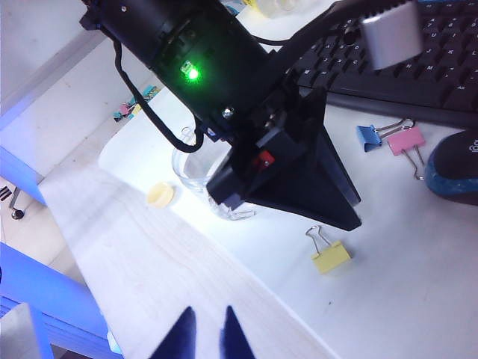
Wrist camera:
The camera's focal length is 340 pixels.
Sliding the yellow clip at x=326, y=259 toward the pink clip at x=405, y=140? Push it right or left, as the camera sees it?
right
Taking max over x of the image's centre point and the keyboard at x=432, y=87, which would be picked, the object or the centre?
the object
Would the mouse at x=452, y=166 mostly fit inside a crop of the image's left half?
no
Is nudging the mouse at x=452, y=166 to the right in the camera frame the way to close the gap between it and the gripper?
no
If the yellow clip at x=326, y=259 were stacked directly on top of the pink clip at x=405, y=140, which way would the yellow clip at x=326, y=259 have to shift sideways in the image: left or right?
right
